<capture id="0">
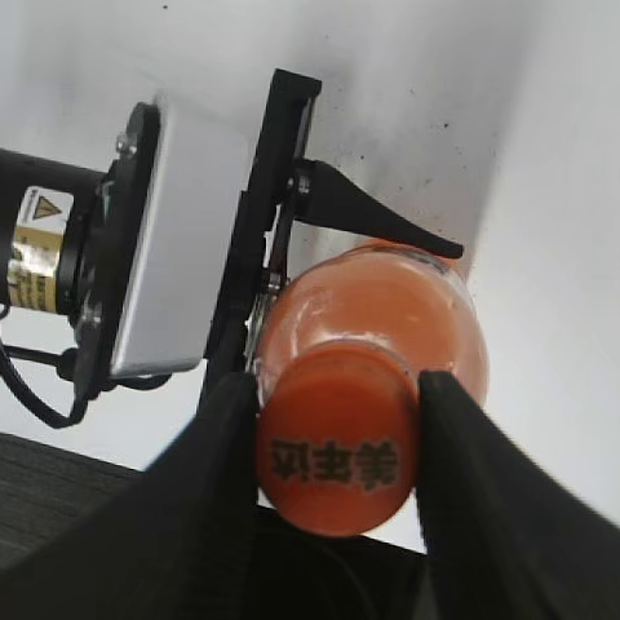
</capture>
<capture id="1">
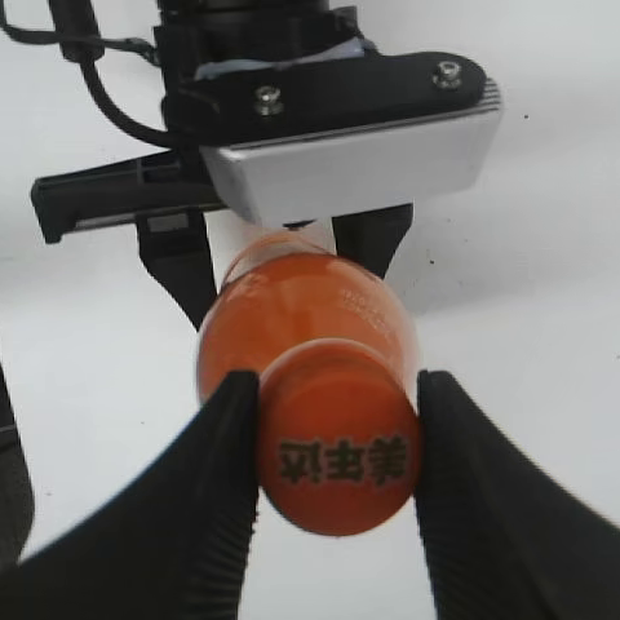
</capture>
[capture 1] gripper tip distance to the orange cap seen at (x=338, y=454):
10 millimetres
